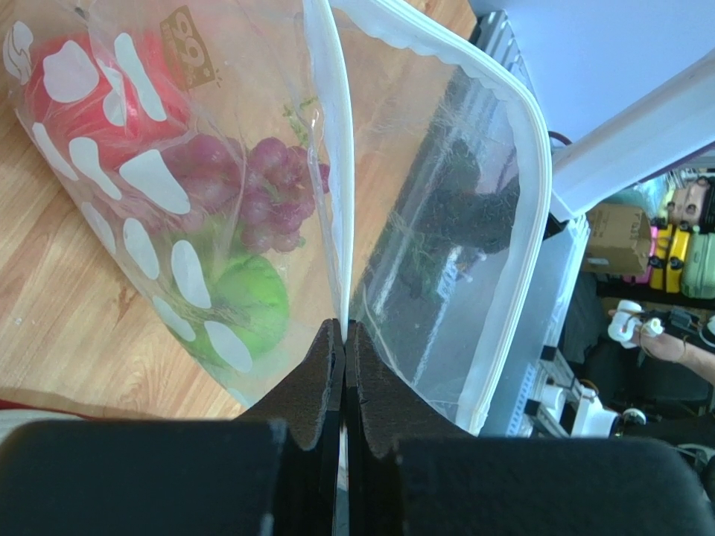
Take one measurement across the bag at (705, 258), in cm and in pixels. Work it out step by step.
Real size ≈ 49.7 cm
Endpoints: (699, 298), (710, 233)
Size in the image = √((710 − 699)² + (298 − 233)²) = 66 px
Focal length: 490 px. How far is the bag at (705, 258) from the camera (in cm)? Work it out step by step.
Distance from the camera = focal length × real size ÷ size in the image = 490 × 49.7 ÷ 66 = 369.0 cm
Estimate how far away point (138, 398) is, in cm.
33.2
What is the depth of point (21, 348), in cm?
27.5
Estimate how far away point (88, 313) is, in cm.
30.0
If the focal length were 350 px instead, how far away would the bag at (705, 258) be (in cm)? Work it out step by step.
Distance from the camera = focal length × real size ÷ size in the image = 350 × 49.7 ÷ 66 = 263.6 cm
